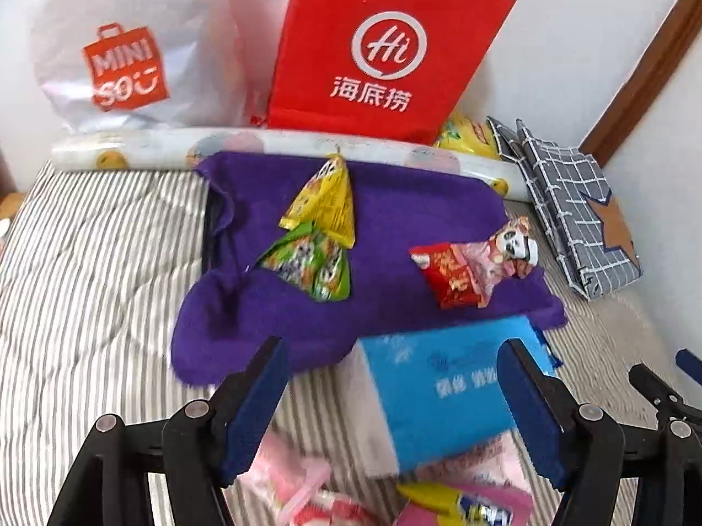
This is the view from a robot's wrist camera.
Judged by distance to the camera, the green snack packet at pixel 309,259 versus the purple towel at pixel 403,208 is closer.
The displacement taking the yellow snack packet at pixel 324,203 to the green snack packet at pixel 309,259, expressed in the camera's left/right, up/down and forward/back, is 0.001 meters to the left, 0.050 meters down and 0.051 meters back.
